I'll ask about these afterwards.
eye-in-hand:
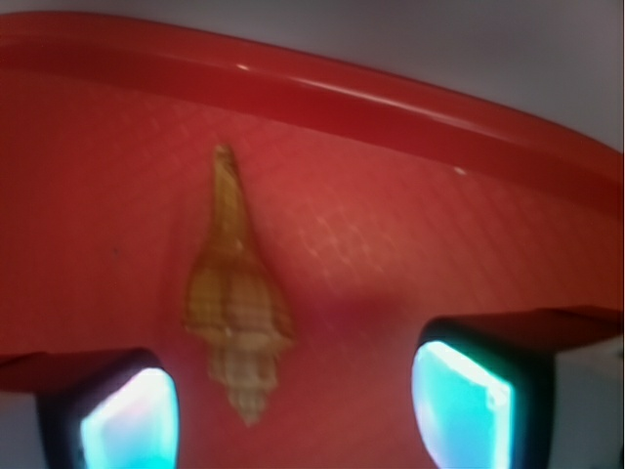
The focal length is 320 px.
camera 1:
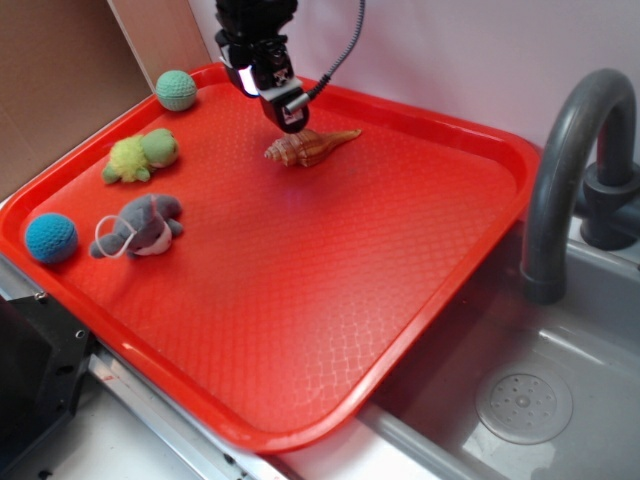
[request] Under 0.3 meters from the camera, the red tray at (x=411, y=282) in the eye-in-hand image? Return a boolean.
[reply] true
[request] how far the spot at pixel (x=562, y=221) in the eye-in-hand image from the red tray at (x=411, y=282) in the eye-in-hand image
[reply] 0.074 meters
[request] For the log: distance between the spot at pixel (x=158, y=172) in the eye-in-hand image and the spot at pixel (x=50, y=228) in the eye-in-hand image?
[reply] 0.051 meters
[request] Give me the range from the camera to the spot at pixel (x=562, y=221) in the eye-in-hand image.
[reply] 0.132 meters
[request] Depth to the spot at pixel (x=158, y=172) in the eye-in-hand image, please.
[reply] 0.128 meters
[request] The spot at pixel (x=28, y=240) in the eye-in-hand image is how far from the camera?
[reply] 0.125 meters
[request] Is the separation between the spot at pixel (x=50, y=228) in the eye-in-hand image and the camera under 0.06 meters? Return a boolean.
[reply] false
